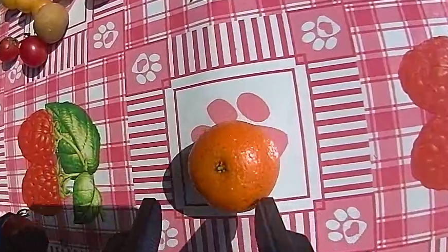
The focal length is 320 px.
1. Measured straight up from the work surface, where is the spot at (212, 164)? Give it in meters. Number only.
0.039
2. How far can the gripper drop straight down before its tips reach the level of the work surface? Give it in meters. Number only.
0.029
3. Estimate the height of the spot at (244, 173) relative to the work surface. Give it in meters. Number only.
0.038
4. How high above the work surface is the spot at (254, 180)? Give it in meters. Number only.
0.036
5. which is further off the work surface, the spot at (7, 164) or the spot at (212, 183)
spot at (212, 183)
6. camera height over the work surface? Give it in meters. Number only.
0.153
